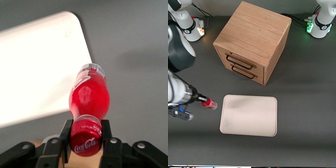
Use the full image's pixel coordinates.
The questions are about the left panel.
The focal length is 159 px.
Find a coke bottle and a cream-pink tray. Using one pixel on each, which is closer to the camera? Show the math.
Coke bottle: at (88, 99), depth ≈ 16.8 cm
Cream-pink tray: at (15, 78), depth ≈ 46.0 cm
Compare the depths: 16.8 < 46.0
Closer: coke bottle
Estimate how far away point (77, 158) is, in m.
0.496
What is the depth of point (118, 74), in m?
0.455
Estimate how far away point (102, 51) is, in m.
0.435
